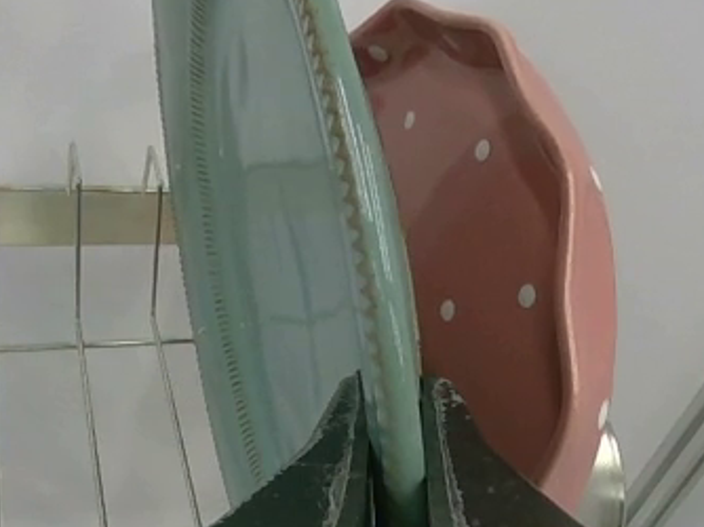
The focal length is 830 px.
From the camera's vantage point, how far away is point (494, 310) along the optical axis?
19.0 centimetres

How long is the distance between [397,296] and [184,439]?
0.44 metres

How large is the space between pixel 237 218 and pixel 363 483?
0.14 metres

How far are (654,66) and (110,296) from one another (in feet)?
0.99

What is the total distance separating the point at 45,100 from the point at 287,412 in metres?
0.20

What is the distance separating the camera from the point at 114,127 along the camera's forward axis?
36.6cm

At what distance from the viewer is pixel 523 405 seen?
6.99 inches

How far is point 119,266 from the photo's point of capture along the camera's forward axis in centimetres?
42.6

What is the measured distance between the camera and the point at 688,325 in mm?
552

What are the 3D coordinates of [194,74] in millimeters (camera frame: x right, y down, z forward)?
(-42, -51, 226)

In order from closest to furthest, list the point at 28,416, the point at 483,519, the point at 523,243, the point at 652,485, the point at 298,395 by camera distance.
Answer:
the point at 483,519, the point at 523,243, the point at 298,395, the point at 28,416, the point at 652,485

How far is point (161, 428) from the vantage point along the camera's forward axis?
0.51m

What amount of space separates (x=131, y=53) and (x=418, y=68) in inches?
6.29

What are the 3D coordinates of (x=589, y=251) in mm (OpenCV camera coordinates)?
(51, -2, 175)

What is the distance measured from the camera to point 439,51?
223mm

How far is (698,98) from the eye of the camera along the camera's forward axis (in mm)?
426

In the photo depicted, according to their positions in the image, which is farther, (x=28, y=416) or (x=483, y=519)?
(x=28, y=416)

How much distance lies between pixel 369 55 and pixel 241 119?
5.9cm

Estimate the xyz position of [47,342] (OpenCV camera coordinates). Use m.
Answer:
(-0.161, 0.042, 0.447)

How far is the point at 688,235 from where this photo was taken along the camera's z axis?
19.43 inches

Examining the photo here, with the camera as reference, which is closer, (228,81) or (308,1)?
(308,1)

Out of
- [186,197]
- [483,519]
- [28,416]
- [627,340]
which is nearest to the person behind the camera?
[483,519]

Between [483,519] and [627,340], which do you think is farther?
[627,340]
